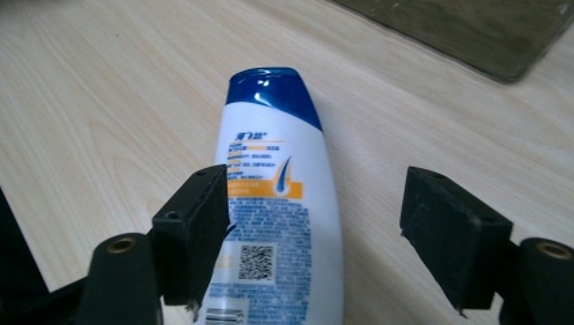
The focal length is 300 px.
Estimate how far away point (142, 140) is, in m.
0.19
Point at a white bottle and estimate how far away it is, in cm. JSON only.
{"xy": [275, 286], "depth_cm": 10.9}
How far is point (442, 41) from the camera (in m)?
0.17
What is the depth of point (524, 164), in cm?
14.3
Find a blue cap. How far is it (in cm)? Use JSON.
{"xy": [270, 87], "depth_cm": 14.5}
